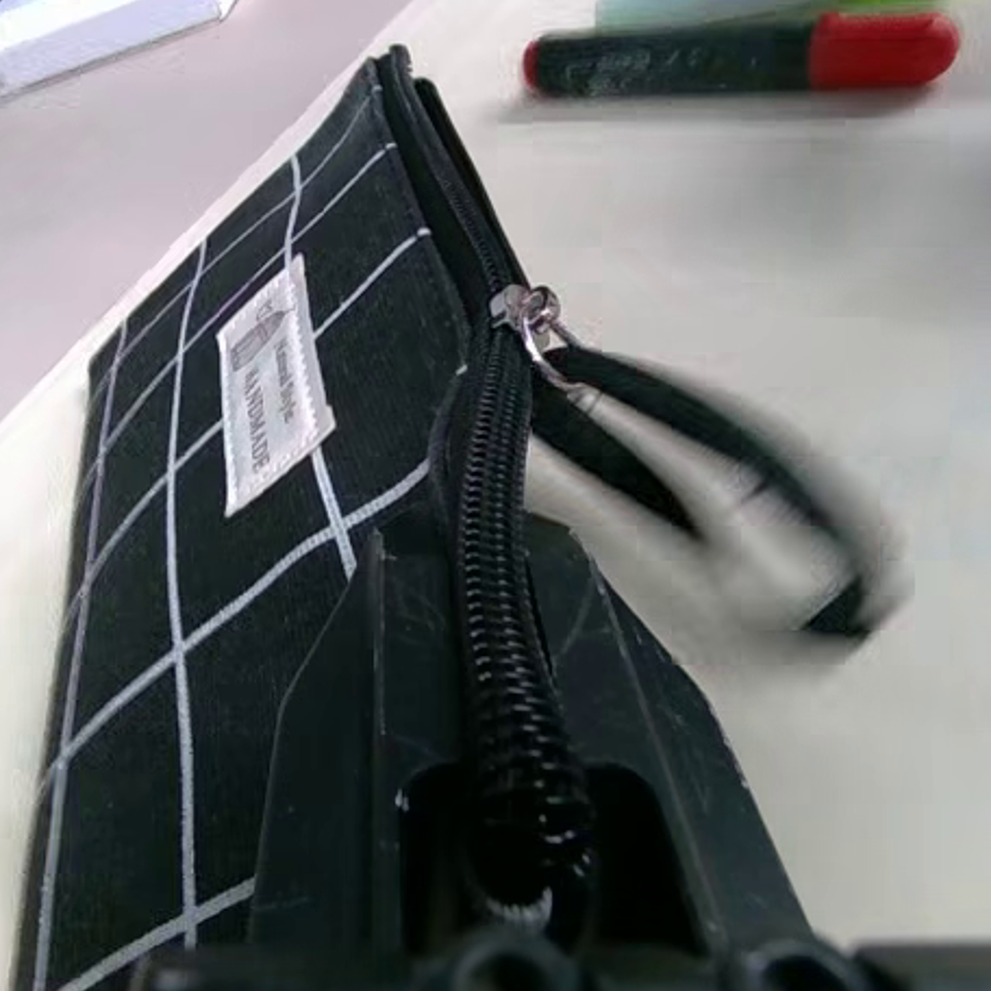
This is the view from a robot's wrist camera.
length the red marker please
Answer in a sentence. The maximum extent of the red marker is roughly 131 millimetres.
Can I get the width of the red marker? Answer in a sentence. The red marker is roughly 17 millimetres across.
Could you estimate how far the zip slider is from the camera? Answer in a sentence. From the look of it, the zip slider is 115 millimetres from the camera.
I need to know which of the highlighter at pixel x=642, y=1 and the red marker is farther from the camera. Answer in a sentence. Of the highlighter at pixel x=642, y=1 and the red marker, the one with the larger depth is the highlighter.
